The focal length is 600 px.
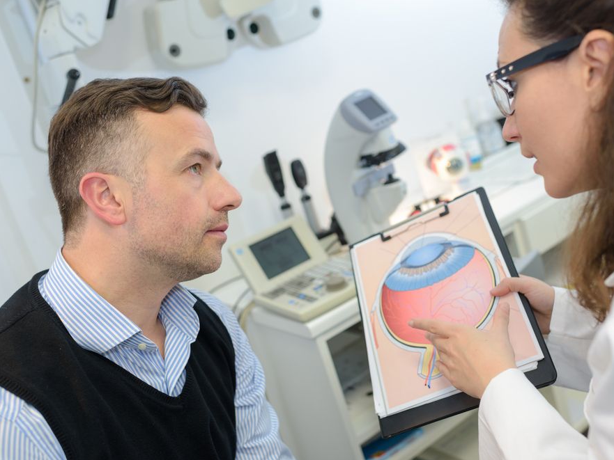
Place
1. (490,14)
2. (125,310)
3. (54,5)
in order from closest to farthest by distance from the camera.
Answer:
1. (125,310)
2. (54,5)
3. (490,14)

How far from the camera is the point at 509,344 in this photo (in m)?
0.89

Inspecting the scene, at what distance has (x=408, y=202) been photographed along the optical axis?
2228 millimetres

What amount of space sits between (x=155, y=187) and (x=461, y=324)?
554mm

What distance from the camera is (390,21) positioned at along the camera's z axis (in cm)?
237

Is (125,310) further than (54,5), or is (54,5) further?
(54,5)

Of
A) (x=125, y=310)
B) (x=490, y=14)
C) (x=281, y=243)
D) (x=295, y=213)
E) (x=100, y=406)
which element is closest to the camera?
(x=100, y=406)

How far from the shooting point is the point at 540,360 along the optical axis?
35.4 inches

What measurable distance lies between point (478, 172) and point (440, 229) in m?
1.32

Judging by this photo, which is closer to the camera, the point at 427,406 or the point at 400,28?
the point at 427,406

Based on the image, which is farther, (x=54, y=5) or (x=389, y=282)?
(x=54, y=5)

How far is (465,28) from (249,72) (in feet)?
3.68

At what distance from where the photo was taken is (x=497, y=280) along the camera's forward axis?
102cm

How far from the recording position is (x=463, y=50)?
2.61 meters

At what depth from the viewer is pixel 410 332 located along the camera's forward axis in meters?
1.04

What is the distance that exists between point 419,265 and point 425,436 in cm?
69

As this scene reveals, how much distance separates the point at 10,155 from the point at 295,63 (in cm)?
102

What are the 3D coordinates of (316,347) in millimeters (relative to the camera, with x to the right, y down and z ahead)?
(22, 287, 1456)

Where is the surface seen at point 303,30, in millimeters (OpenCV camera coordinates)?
(-12, -676, 2020)

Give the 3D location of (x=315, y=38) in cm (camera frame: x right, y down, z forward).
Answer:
(3, -70, 217)

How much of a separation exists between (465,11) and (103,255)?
2.15 m

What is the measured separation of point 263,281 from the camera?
5.39ft

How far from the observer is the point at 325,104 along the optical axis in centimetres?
222
